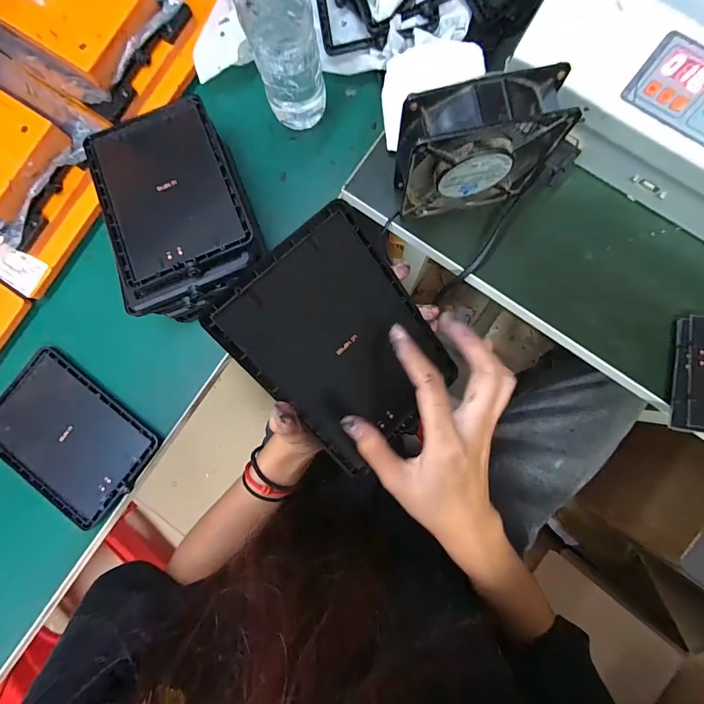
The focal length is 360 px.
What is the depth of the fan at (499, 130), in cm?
30.4
